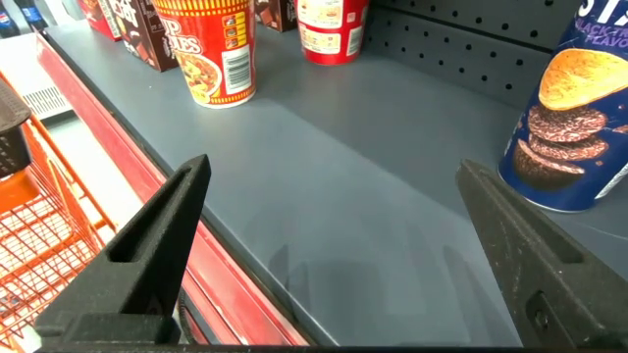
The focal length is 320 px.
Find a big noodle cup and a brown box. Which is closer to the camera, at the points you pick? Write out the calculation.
Big noodle cup: pixel (332, 19), depth ≈ 35.8 cm
Brown box: pixel (142, 30), depth ≈ 32.4 cm
Compare the depths: 32.4 < 35.8
Closer: brown box
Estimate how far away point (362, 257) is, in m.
0.184
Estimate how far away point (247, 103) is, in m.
0.301
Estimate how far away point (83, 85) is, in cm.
33.1
